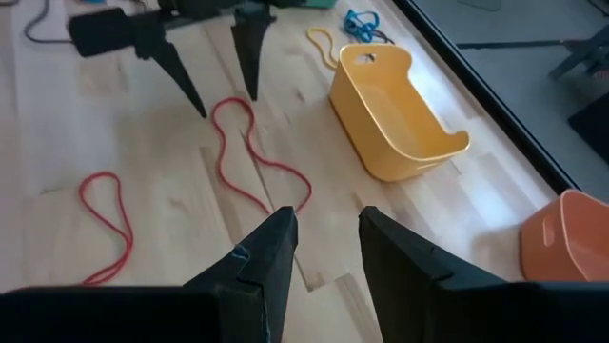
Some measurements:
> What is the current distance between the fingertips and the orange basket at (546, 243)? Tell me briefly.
roughly 291 millimetres
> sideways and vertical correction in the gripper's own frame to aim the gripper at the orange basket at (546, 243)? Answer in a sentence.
Go 220 millimetres right and 113 millimetres down.
